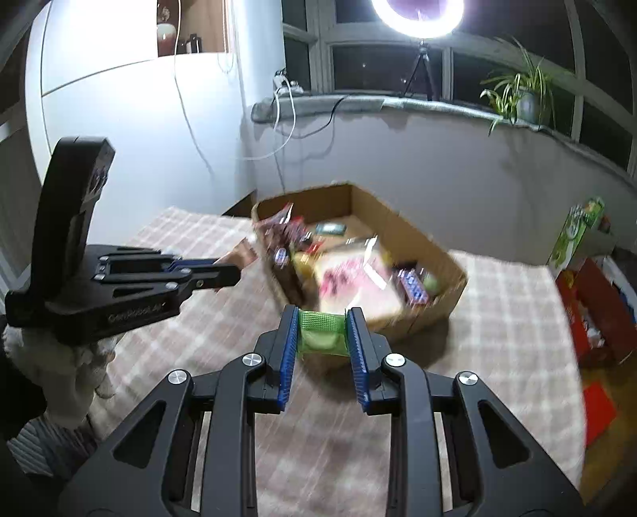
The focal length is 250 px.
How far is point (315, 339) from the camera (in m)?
0.117
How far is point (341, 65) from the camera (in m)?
1.122
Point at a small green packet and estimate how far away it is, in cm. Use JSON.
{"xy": [321, 334], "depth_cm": 11.8}
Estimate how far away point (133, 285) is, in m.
0.116
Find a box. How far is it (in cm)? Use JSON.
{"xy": [438, 306], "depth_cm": 19.4}
